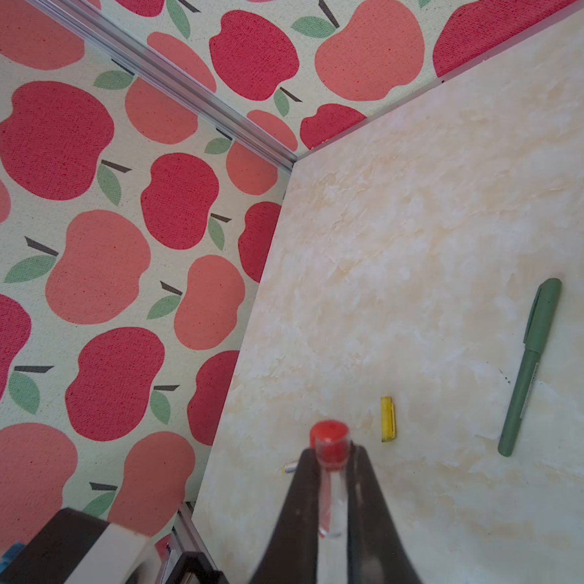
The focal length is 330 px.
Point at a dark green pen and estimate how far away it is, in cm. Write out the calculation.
Position in the image: (549, 290)
Endpoints: (502, 454), (552, 278)
Apparent span = sqrt((552 - 502)**2 + (454 - 278)**2) = 183 px
Real span ~ 14.0 cm
Depth = focal length * real span / apparent span = 330 * 14.0 / 183 = 25.2 cm
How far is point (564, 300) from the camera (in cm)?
26.7
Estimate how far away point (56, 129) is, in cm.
53.7
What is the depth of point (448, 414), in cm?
30.7
